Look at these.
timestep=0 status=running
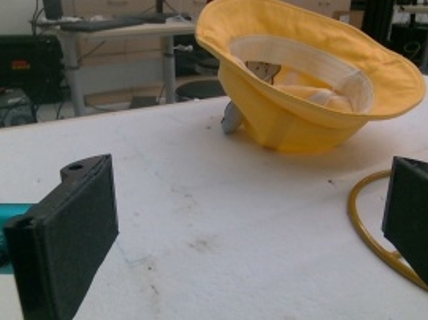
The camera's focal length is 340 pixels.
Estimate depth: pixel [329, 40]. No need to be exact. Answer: 16 inches
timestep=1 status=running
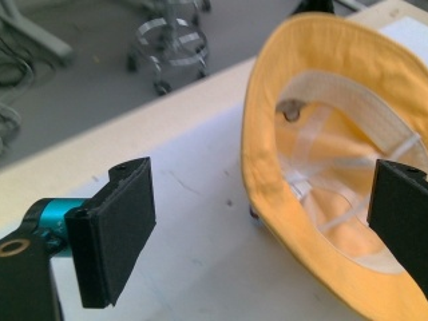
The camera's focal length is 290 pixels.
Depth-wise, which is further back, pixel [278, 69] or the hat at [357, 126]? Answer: the hat at [357, 126]
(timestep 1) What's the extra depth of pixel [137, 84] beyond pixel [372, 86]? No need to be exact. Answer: 41 inches
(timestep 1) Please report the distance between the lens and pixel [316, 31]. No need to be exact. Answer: 8 inches
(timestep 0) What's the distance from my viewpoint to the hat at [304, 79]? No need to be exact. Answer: 16 inches
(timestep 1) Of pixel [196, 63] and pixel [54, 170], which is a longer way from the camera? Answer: pixel [196, 63]
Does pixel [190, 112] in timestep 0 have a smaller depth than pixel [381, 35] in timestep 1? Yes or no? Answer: no
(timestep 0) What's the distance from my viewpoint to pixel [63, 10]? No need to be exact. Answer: 89 inches
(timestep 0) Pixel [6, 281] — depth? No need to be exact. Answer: 7 inches
